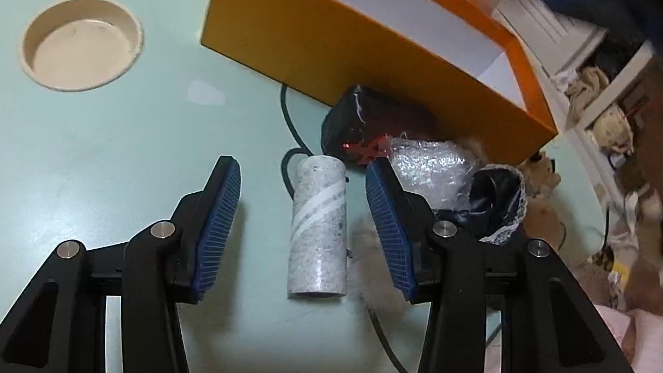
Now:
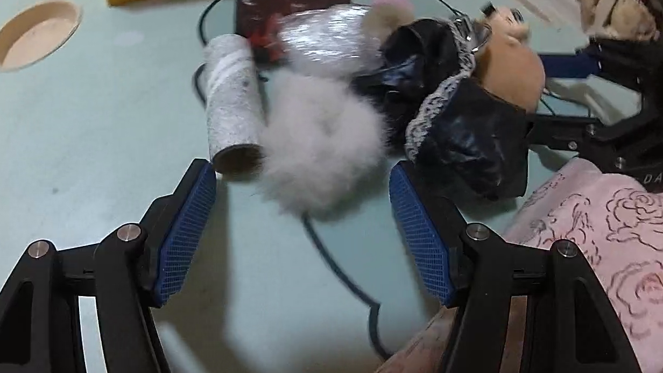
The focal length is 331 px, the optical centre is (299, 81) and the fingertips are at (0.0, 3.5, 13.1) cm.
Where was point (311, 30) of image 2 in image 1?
[423, 163]
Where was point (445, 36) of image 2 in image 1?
[514, 195]
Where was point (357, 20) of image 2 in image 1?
[465, 167]
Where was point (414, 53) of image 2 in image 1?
[484, 196]
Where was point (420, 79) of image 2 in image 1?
[484, 225]
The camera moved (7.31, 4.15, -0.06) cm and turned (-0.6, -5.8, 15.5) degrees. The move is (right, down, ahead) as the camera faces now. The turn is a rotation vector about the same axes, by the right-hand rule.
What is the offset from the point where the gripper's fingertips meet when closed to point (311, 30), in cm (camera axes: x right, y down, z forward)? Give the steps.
Match in image 1: (423, 163)
Lens distortion: small
Without the rotation = (423, 163) rotated by (0.6, 5.8, -15.5) degrees = (480, 121)
Shift in x = 480 - 311 = 169 px
Pixels from centre = 480 - 299 = 181 px
Depth = (focal length × move right - pixels from centre × move ahead) / shift = (331 × 7.31 - 181 × (-0.06)) / 169 = (2419.61 - (-10.86)) / 169 = 2430.47 / 169 = 14.4 cm
Right of the camera = (x - centre x) × depth / focal length = (311 - 299) × 14.4 / 331 = 0.5 cm
Down from the camera = (y - centre y) × depth / focal length = (30 - 81) × 14.4 / 331 = -2.2 cm
From the fingertips = (right, down, depth) - fingertips = (0.5, -2.2, 14.4) - (0.0, 3.5, 13.1) = (0.5, -5.7, 1.3) cm
Between the fingers? no
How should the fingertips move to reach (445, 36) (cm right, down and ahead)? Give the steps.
Match in image 1: (514, 195)
Lens distortion: too large to triangulate
Depth ≈ 12.6 cm
Right of the camera ≈ 6.0 cm
Down from the camera ≈ -1.9 cm
From the fingertips = (right, down, depth) - fingertips = (6.0, -1.9, 12.6) - (0.0, 3.5, 13.1) = (6.0, -5.4, -0.5) cm
Between the fingers? no
